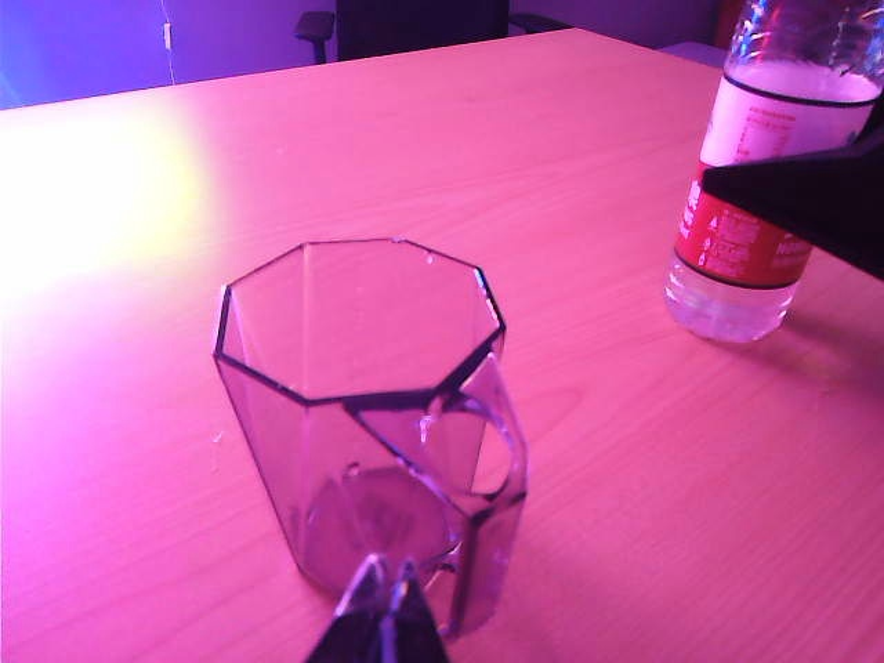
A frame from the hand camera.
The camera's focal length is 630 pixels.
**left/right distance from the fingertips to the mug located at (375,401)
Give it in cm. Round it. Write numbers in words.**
Left: one centimetre

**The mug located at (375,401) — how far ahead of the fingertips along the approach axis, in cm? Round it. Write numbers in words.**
Six centimetres

